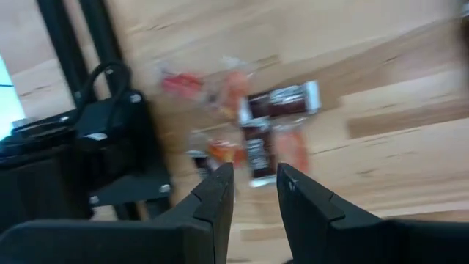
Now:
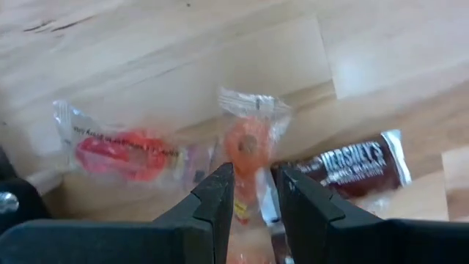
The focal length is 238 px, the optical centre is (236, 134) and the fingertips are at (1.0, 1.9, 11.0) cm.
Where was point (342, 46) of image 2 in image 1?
[284, 37]
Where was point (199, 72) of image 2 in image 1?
[216, 48]
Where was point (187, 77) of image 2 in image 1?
[211, 50]
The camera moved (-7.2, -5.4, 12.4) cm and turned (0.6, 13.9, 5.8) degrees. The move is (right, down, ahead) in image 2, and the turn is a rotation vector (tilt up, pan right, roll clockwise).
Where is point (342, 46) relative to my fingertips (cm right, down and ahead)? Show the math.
Match in image 1: (284, 37)
Lens distortion: small
Corrected for the turn = (284, 37) rotated by (-0.6, -13.9, -5.8) degrees = (216, 40)
Parallax in x = 216 - 342 = -126 px
Pixels from centre = 216 - 236 = -20 px
Depth = (focal length * move right - pixels from centre * move ahead) / parallax = (238 * (-7.2) - (-20) * 12.4) / (-126) = (-1713.6 - (-248)) / (-126) = -1465.6 / (-126) = 11.6 cm
Right of the camera = (x - centre x) * depth / focal length = (342 - 236) * 11.6 / 238 = 5.2 cm
Down from the camera = (y - centre y) * depth / focal length = (46 - 134) * 11.6 / 238 = -4.3 cm
From the fingertips = (right, down, depth) - fingertips = (5.2, -4.3, 11.6) - (1.0, 1.9, 11.0) = (4.2, -6.2, 0.6) cm
Is that point where the fingertips would close? no
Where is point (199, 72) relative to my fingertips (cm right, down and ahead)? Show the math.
Match in image 1: (216, 48)
Lens distortion: small
Corrected for the turn = (216, 48) rotated by (-0.6, -13.9, -5.8) degrees = (147, 52)
Parallax in x = 147 - 199 = -52 px
Pixels from centre = 147 - 236 = -89 px
Depth = (focal length * move right - pixels from centre * move ahead) / parallax = (238 * (-7.2) - (-89) * 12.4) / (-52) = (-1713.6 - (-1103.6)) / (-52) = -610 / (-52) = 11.7 cm
Right of the camera = (x - centre x) * depth / focal length = (199 - 236) * 11.7 / 238 = -1.8 cm
Down from the camera = (y - centre y) * depth / focal length = (72 - 134) * 11.7 / 238 = -3.0 cm
From the fingertips = (right, down, depth) - fingertips = (-1.8, -3.0, 11.7) - (1.0, 1.9, 11.0) = (-2.8, -4.9, 0.7) cm
Is that point where the fingertips would close? no
